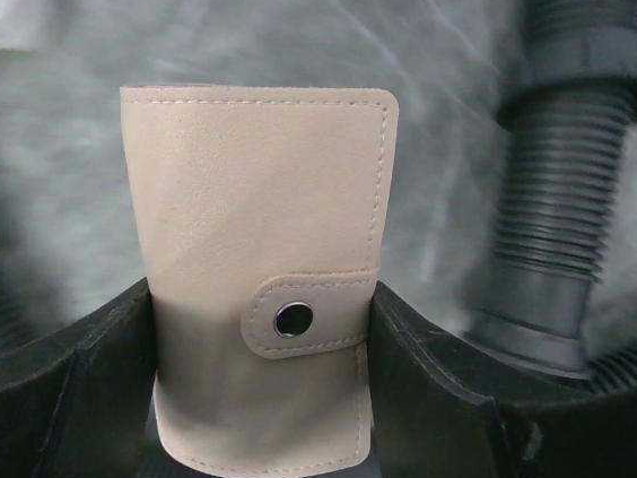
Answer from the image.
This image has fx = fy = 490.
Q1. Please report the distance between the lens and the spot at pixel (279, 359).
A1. 129 millimeters

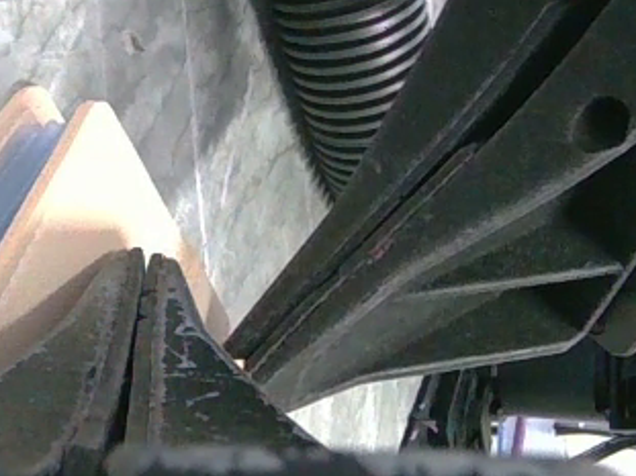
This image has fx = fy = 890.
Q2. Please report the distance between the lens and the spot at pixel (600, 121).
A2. 148 millimeters

